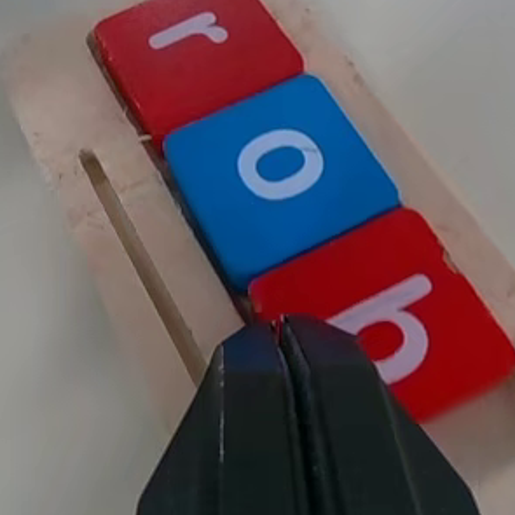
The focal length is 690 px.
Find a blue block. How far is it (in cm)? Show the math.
Pixel: (276, 175)
Endpoints: (195, 218), (355, 130)
Span in pixels = √((355 − 195)² + (218 − 130)²) = 183 px
Real span ≈ 3.2 cm
Distance from the camera = focal length × real span ÷ span in pixels = 690 × 3.2 ÷ 183 = 12.1 cm
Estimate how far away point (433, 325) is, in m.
0.104
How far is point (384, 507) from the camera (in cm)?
6.1
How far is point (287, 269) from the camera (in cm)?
10.9
